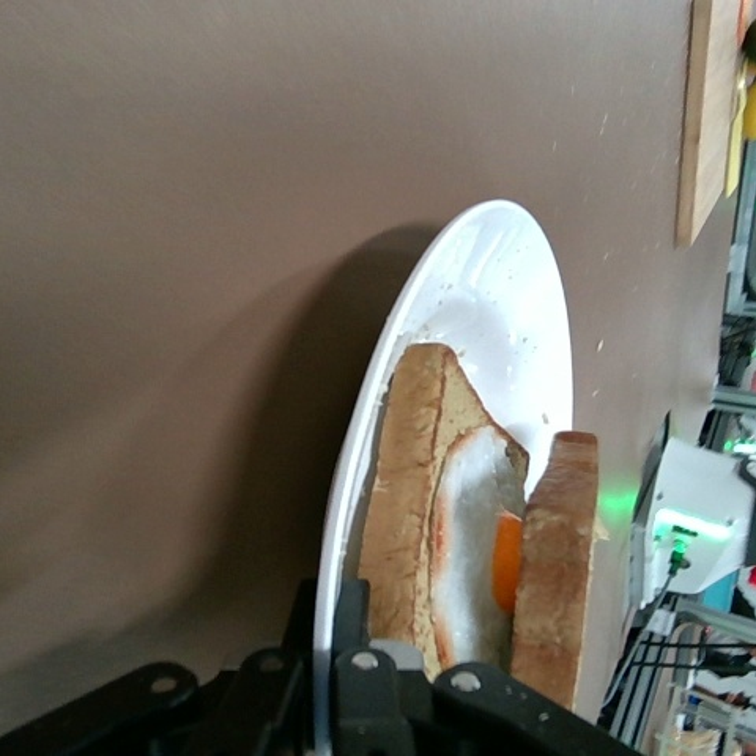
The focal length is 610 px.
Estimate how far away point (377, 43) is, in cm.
18.6
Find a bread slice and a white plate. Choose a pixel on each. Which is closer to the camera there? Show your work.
Bread slice: pixel (548, 626), depth: about 16.5 cm
White plate: pixel (482, 295), depth: about 22.0 cm
Comparison: 16.5 < 22.0
Closer to the camera: bread slice
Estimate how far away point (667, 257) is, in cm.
65.3
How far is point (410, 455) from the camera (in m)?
0.176
